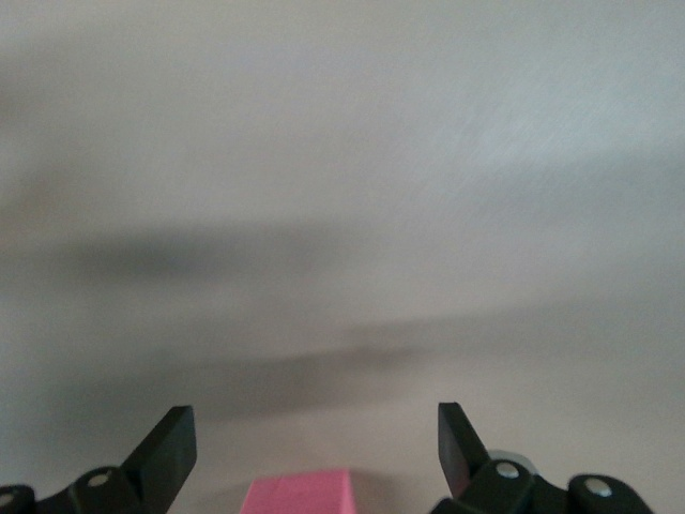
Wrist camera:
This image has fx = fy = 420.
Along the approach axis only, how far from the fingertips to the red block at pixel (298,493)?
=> Close to 73 mm.
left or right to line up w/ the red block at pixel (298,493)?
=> Easy: left.
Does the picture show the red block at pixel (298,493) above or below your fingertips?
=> The red block at pixel (298,493) appears below the fingertips in the picture.
